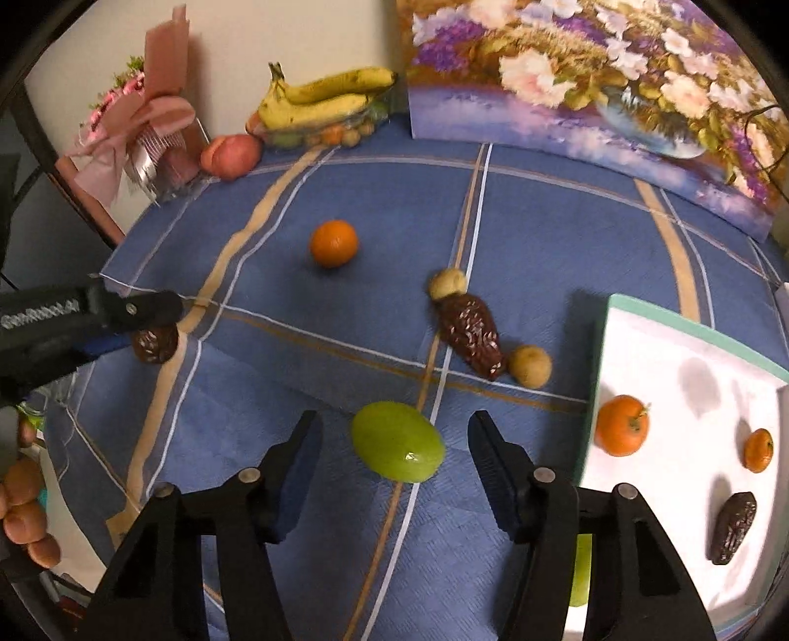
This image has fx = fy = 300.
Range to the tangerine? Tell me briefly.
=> Seen from the camera, the tangerine lies at a depth of 21.9 cm.
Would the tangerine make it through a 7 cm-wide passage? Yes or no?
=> Yes.
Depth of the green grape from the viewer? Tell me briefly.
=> Along the camera's viewing axis, the green grape is 13.9 cm out.
